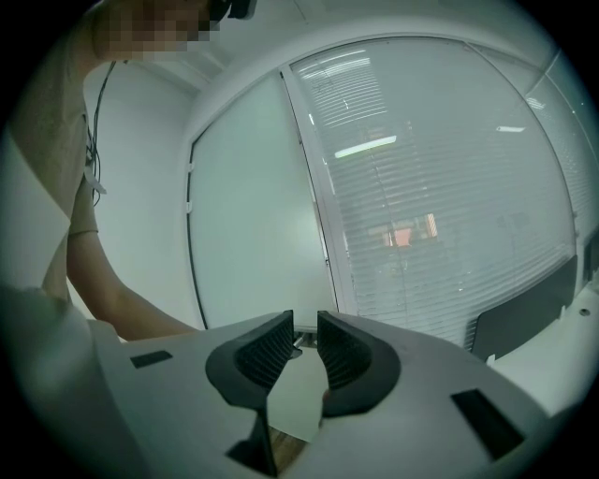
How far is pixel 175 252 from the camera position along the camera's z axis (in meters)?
0.691

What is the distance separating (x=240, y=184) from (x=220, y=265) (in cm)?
39.7

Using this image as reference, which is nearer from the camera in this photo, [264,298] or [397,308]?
[397,308]

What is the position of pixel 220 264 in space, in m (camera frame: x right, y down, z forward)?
(-0.405, 0.114, 0.635)

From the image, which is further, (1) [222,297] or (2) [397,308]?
(1) [222,297]

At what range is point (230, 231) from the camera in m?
0.601

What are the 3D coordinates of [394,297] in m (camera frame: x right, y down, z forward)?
(0.259, 0.158, 0.344)

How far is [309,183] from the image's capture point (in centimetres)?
45.2

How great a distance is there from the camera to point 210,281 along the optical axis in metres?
0.673

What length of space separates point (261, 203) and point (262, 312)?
0.441m

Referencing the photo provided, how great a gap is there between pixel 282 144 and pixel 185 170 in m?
0.815

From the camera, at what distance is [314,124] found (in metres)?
0.441

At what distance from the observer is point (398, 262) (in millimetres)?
344

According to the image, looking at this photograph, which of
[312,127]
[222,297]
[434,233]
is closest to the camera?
[434,233]

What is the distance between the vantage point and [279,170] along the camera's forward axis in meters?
0.499

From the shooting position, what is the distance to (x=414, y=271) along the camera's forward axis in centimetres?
32.5

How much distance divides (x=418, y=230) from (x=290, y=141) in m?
0.532

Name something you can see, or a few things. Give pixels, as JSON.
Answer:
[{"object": "glass door", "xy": [254, 234]}]
